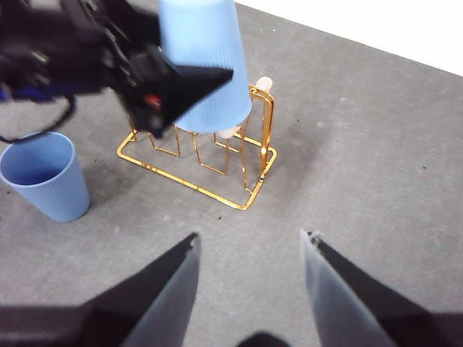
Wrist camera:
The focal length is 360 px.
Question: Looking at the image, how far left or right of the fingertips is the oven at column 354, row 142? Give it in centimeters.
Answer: I don't see any oven in this image.

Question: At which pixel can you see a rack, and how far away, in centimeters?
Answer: column 267, row 128, 45.1 cm

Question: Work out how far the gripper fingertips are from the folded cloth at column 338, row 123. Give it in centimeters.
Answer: This image doesn't seem to have a folded cloth in it.

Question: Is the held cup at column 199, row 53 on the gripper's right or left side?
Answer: Left!

